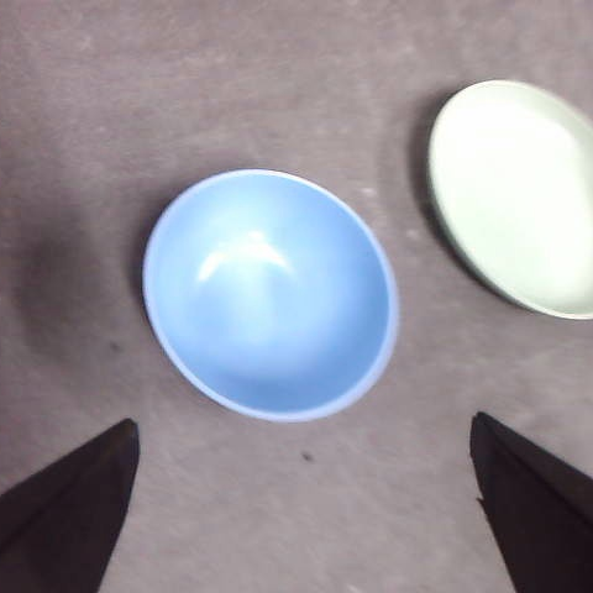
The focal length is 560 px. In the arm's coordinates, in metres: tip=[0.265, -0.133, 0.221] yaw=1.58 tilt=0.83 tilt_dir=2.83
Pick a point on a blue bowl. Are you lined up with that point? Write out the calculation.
Blue bowl: pixel (271, 287)
Going straight down, the gripper lands at: (189, 501)
Error right in the picture ≈ 0.038 m
Error up in the picture ≈ 0.121 m
Picture right, in the arm's axes = (cos(yaw), sin(yaw)) = (cos(1.58), sin(1.58)) = (-0.009, 1.000)
Picture up, in the arm's axes = (-sin(yaw), cos(yaw)) = (-1.000, -0.009)
Move = error right × picture right + error up × picture up = 0.038 × (-0.009, 1.000) + 0.121 × (-1.000, -0.009) = (-0.121, 0.037) m
Target = tip + move = (0.265, -0.133) + (-0.121, 0.037) = (0.144, -0.096) m
Distance to move = √((-0.121)² + 0.037²) = 0.127 m
Lined up (within 0.02 m)? 0.127 ≥ 0.02, so no
